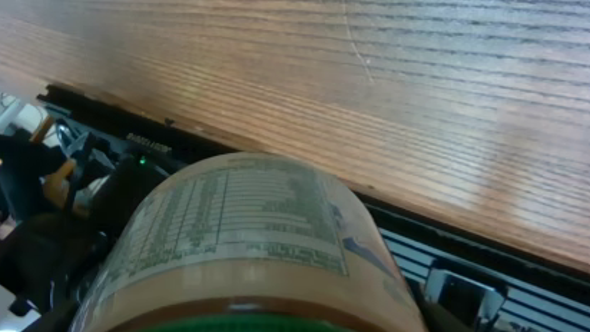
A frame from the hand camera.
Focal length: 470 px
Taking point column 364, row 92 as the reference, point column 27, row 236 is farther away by 2.6in.
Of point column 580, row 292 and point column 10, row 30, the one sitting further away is point column 10, row 30.
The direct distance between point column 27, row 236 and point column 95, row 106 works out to 5.8in.
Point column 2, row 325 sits 10.9in from the camera.
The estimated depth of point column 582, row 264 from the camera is 10.5in.
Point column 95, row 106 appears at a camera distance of 16.1in.
